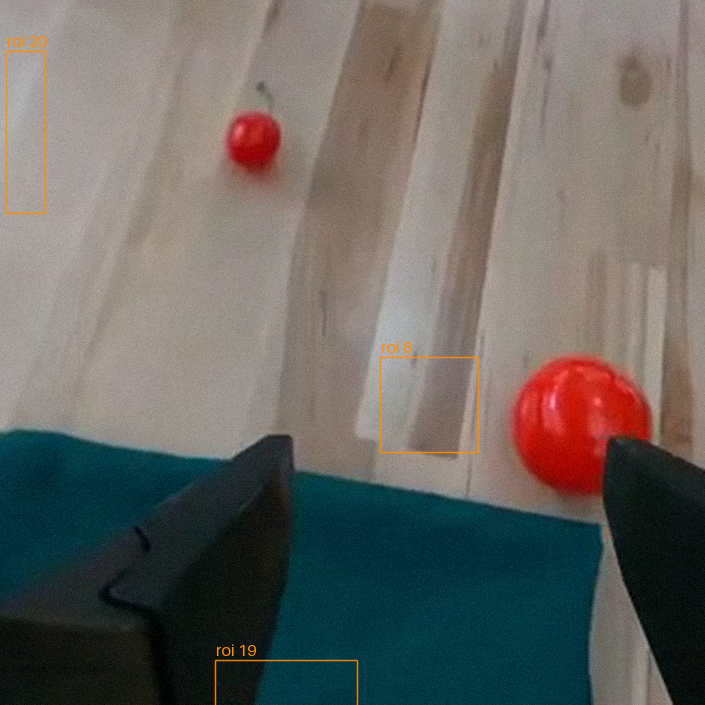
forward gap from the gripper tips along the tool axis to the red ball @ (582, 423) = 15 cm.
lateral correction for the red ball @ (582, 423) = Right.
